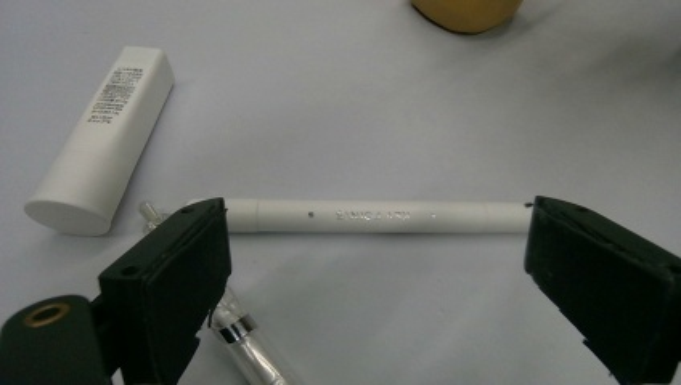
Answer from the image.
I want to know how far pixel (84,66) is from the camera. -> 7.1 inches.
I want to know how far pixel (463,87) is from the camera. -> 7.8 inches.
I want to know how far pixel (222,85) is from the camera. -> 7.1 inches.
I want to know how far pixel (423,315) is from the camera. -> 5.0 inches.
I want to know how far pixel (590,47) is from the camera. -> 9.2 inches.
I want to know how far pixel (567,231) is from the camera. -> 2.9 inches.
